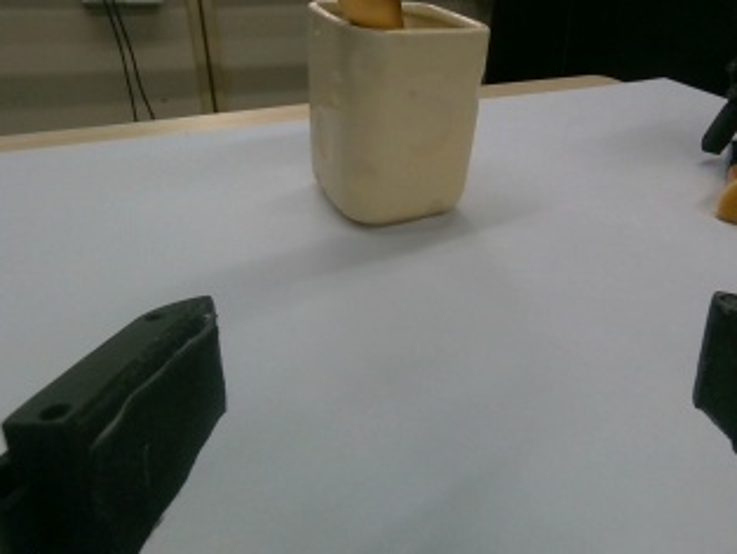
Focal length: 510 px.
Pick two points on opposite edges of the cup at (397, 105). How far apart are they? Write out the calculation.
Real size ~ 10.5 cm
Endpoints: (397, 31), (397, 221)
Apparent size = 221 - 31 = 190 px
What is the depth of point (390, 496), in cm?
16.9
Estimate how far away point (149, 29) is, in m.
1.234
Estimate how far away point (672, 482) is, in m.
0.181
